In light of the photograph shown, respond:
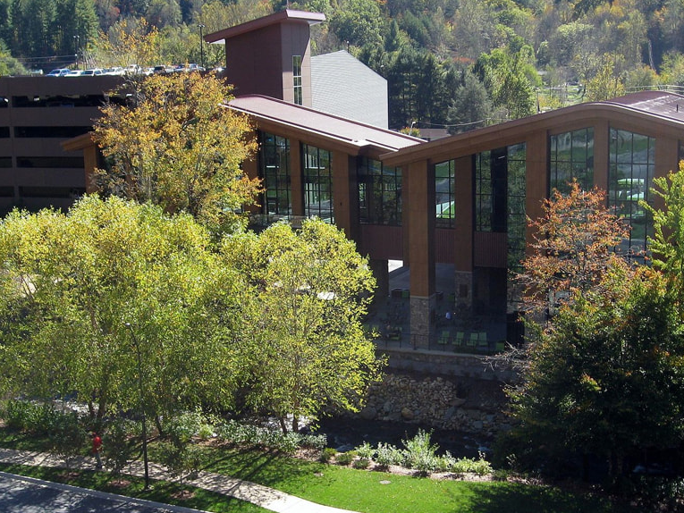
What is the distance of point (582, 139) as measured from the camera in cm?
3557

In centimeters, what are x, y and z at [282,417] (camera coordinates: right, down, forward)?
(-216, 591, 3051)

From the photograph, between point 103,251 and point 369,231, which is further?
point 369,231

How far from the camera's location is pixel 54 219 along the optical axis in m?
29.9

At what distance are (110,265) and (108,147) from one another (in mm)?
20327

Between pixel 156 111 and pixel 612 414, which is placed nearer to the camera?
pixel 612 414

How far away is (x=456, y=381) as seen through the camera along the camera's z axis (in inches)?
1477

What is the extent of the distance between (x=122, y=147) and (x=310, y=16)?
64.2 feet

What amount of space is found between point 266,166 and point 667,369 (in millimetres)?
26624

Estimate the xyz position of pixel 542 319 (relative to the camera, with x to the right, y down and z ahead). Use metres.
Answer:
(8.93, 2.81, 36.84)

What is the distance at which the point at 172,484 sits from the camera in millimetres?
26145

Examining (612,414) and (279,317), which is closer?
(612,414)

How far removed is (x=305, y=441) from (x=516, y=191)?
15.5m

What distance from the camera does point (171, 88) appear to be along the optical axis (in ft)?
143

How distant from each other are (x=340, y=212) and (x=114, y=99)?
28.3 metres

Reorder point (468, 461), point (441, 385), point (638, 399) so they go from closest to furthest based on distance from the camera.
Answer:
point (638, 399)
point (468, 461)
point (441, 385)

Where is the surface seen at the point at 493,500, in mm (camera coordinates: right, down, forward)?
(4542, 7320, 24913)

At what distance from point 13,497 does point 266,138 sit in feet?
80.2

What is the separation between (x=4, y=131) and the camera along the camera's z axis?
214 ft

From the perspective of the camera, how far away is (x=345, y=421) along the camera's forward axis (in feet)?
119

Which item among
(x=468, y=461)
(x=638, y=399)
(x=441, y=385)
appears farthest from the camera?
(x=441, y=385)

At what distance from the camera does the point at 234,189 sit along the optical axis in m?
41.5

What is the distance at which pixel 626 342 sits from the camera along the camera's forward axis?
24294 millimetres
